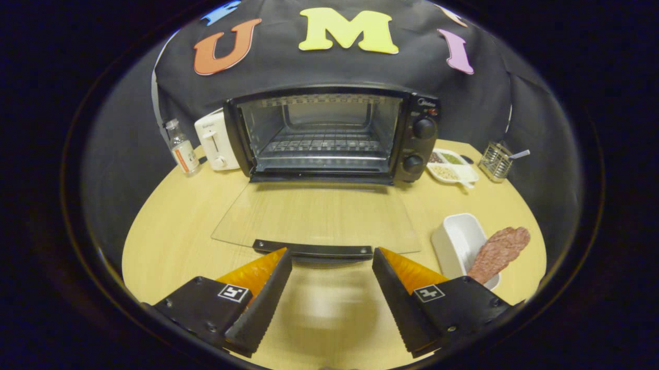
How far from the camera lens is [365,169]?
0.957 ft

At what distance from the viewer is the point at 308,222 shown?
0.24 m

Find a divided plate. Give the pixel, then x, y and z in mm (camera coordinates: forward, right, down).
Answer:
[452, 166], at (341, 313, -54)

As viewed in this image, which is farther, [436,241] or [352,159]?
[352,159]

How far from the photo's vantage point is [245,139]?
25.3 centimetres

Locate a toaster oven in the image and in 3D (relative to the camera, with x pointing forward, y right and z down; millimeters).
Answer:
(334, 135), at (421, 13, -150)

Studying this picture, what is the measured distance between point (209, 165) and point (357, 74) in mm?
596

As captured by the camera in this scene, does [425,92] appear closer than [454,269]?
No

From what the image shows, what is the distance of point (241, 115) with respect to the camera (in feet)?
0.74

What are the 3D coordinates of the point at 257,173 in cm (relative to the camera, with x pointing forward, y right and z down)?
(30.3, -13.9, -2.6)

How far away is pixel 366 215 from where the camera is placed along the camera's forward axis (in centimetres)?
25.4

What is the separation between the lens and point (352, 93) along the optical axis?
0.650ft

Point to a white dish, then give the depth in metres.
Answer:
(458, 239), 0.186 metres

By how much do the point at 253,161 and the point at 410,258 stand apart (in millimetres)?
317

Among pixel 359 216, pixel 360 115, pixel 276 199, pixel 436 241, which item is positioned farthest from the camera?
pixel 360 115

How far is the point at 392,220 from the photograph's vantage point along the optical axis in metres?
0.24

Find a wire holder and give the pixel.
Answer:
[495,161]

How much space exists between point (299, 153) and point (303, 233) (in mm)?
185

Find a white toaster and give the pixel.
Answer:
[214,140]

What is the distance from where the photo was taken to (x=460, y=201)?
265 millimetres

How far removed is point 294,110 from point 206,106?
44.5 cm

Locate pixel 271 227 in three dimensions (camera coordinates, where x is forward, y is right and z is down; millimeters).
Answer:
(235, -88, 74)

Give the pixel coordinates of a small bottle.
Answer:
[183,148]
